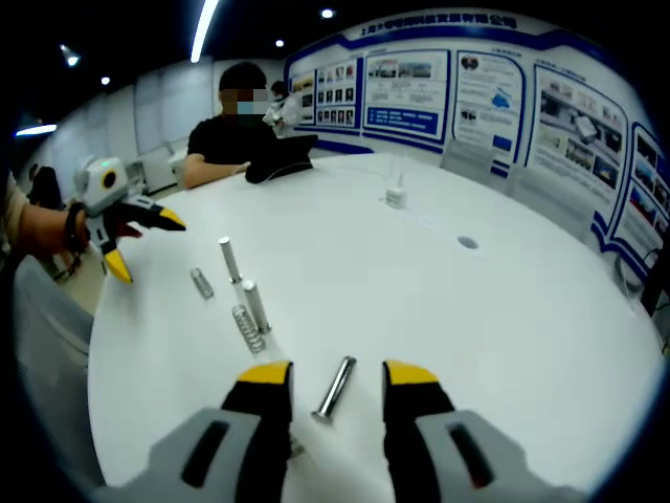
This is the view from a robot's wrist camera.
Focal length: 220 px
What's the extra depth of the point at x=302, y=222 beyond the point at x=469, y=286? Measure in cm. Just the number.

12

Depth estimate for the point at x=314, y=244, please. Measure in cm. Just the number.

31

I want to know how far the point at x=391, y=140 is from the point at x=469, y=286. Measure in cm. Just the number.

251

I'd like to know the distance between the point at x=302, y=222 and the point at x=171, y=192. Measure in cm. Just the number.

404

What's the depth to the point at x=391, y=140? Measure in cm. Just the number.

227

